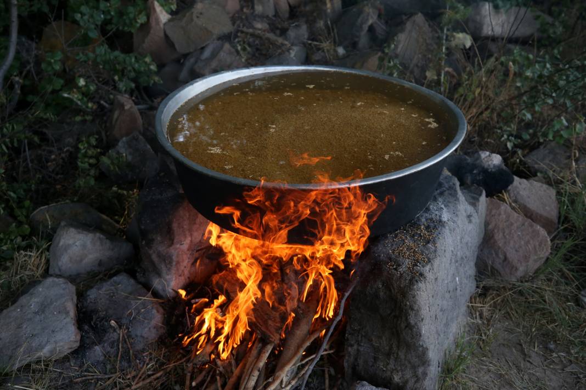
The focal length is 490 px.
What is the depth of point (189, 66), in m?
3.910
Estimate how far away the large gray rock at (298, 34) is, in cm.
428.1
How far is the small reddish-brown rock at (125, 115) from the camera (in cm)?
352.7
